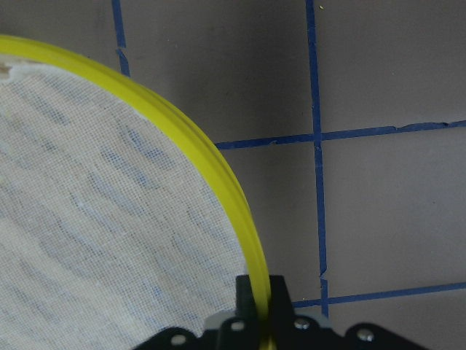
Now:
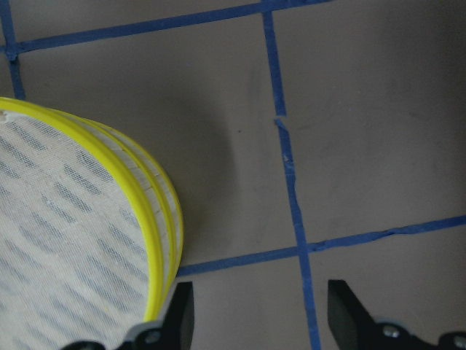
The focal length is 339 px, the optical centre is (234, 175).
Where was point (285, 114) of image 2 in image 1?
[124, 46]
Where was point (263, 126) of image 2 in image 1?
[107, 54]
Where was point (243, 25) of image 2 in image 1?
out of view
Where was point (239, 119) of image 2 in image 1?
[88, 47]
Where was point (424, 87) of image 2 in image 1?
[236, 32]
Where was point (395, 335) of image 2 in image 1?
on the gripper
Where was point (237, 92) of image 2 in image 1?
[86, 25]
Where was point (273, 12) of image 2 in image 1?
out of view
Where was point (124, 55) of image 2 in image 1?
out of view
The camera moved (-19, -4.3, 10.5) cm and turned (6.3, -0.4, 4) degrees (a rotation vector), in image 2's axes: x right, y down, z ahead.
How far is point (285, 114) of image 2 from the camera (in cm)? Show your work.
Same point in image 1: (124, 46)
Lens distortion: small
With the camera's turn undone = (124, 46) rotated by (-6.3, 0.4, -4) degrees = (123, 95)
Disparity in x = 123 - 285 = -162 px
Pixels from centre = 123 - 234 = -111 px
Depth = (focal length * move right - pixels from centre * move ahead) / disparity = (339 * (-19) - (-111) * 10.5) / (-162) = (-6441 - (-1165.5)) / (-162) = -5275.5 / (-162) = 32.6 cm
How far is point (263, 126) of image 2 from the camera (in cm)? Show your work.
Same point in image 1: (107, 54)
Lens distortion: small
With the camera's turn undone = (107, 54) rotated by (-6.3, 0.4, -4) degrees = (107, 103)
Disparity in x = 107 - 263 = -156 px
Pixels from centre = 107 - 234 = -127 px
Depth = (focal length * move right - pixels from centre * move ahead) / disparity = (339 * (-19) - (-127) * 10.5) / (-156) = (-6441 - (-1333.5)) / (-156) = -5107.5 / (-156) = 32.7 cm
